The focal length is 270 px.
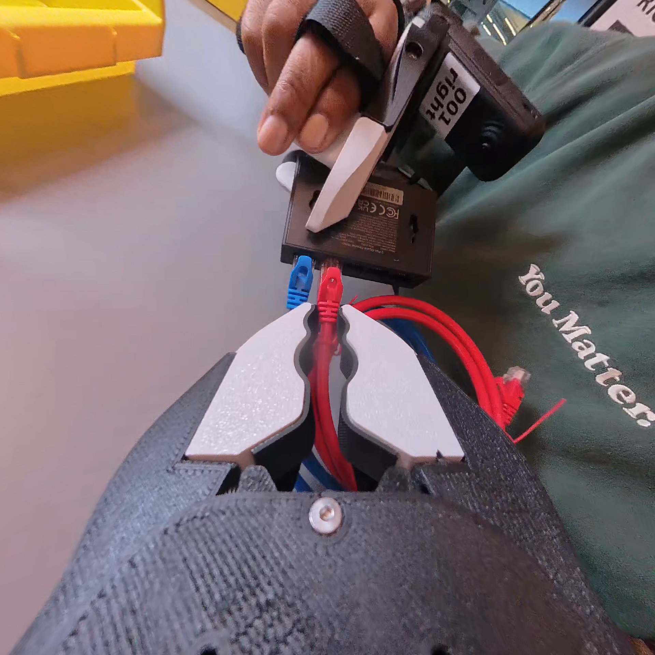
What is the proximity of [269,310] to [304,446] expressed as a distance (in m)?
0.153

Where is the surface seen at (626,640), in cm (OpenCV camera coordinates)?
(18.8, 19.7, 17.3)

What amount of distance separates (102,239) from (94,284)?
0.113 feet

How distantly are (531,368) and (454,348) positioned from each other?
10.0cm

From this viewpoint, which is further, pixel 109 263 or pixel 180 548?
pixel 109 263

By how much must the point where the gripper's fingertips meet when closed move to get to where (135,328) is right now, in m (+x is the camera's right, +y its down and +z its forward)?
(-0.109, 0.010, 0.012)

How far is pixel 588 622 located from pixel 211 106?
0.432 meters

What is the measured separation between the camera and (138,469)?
2.38 inches

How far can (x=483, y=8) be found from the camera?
4431 mm

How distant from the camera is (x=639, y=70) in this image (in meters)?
0.218

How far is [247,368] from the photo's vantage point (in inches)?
3.47

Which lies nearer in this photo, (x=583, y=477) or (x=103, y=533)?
(x=103, y=533)

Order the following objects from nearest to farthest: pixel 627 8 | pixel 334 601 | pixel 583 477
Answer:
1. pixel 334 601
2. pixel 583 477
3. pixel 627 8

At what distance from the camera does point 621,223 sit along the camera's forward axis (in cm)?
21.3

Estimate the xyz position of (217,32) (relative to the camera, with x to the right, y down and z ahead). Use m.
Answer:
(-0.167, -0.444, 0.415)

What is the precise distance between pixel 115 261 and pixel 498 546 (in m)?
0.215

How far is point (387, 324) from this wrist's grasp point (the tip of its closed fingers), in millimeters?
58

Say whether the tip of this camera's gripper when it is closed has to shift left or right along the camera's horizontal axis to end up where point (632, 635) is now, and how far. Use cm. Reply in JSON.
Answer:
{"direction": "right", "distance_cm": 19.1}

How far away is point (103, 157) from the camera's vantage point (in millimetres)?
200

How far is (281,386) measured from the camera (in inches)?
3.22

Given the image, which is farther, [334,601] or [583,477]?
[583,477]

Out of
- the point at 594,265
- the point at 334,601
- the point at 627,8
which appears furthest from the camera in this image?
the point at 627,8

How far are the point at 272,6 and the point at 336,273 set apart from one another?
128mm

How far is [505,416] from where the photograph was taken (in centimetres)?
16.1

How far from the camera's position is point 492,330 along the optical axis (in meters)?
0.245

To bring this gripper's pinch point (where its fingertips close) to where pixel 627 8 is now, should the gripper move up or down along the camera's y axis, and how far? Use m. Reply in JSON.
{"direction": "up", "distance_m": 0.529}

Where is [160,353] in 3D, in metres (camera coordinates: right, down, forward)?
(-0.095, 0.015, 0.157)
